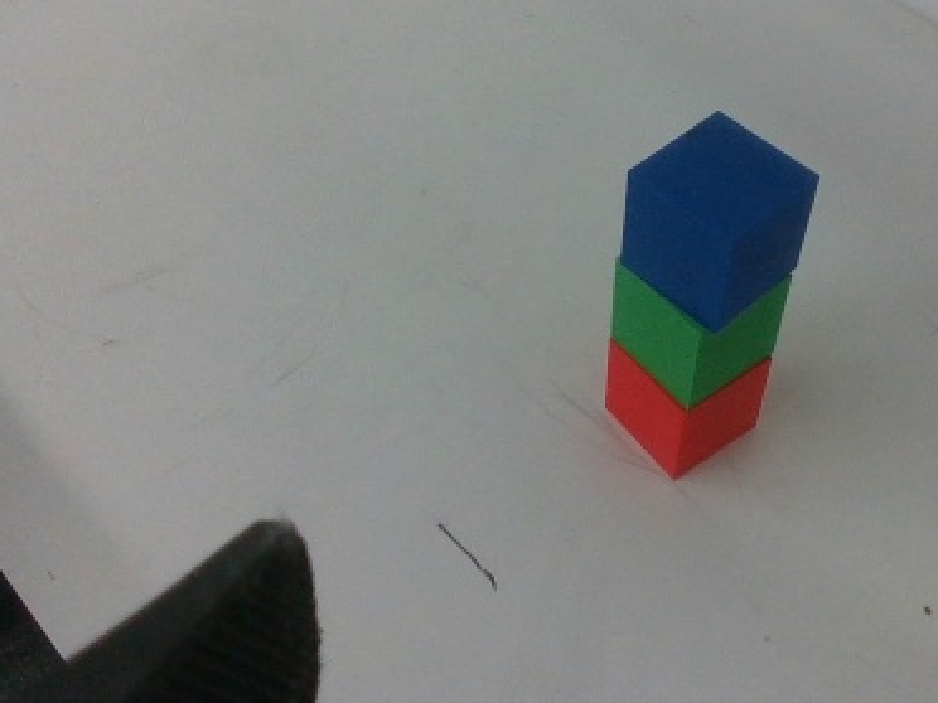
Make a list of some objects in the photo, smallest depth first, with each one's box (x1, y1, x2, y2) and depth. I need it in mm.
blue cube: [620, 113, 819, 333], 403 mm
green cube: [610, 260, 789, 408], 445 mm
red cube: [605, 340, 772, 479], 482 mm

